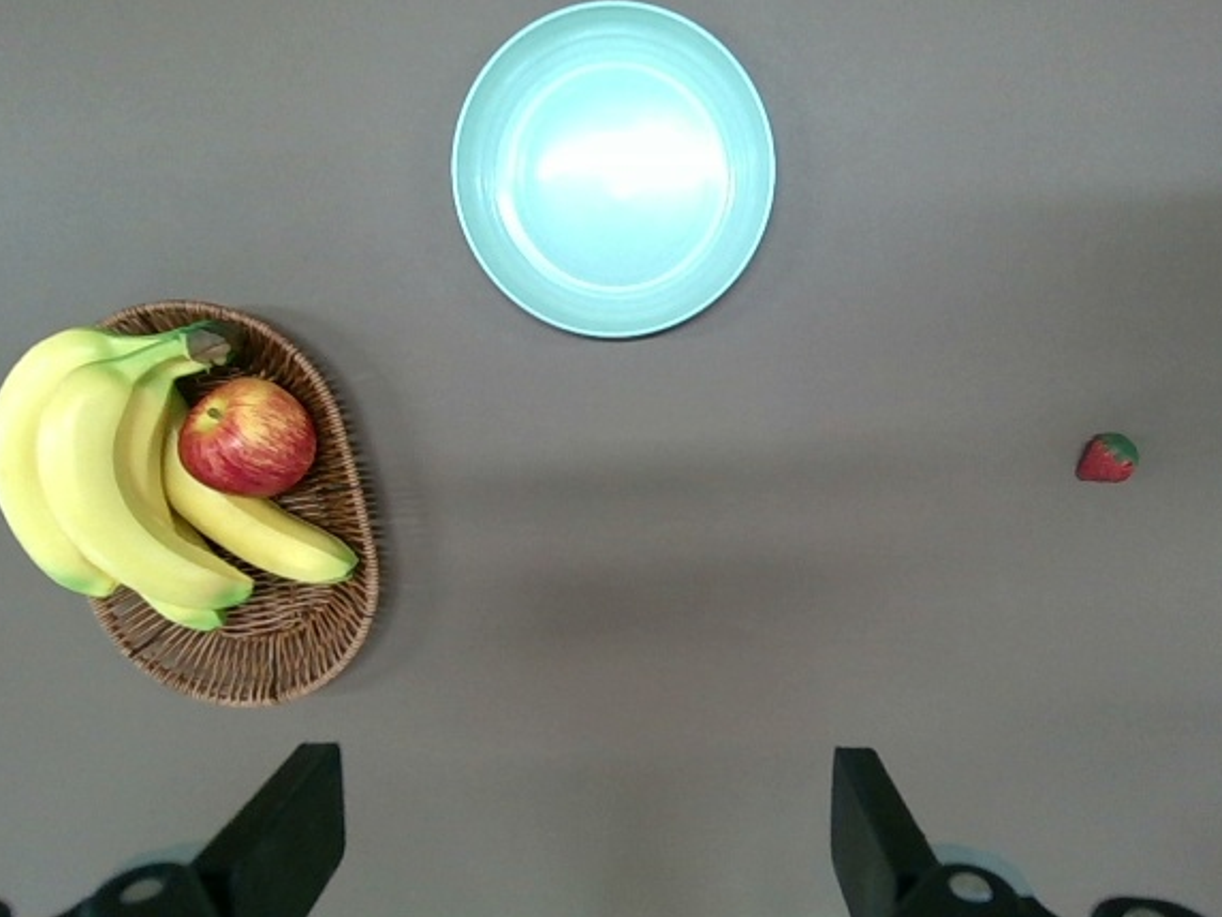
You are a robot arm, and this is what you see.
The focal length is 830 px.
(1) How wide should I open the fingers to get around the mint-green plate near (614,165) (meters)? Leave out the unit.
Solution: 0.200
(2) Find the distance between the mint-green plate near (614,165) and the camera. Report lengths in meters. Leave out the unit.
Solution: 0.519
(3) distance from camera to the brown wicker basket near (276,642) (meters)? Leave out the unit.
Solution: 0.578
